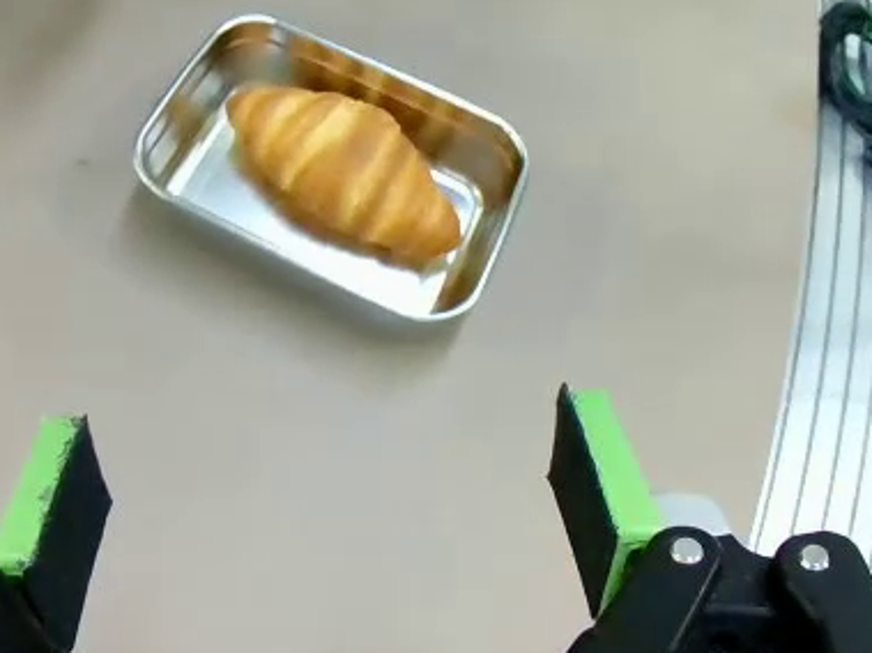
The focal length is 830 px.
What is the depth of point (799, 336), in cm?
60.8
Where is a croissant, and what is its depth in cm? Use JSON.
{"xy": [332, 155], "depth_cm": 43.7}
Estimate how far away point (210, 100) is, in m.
0.478
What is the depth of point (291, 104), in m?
0.456
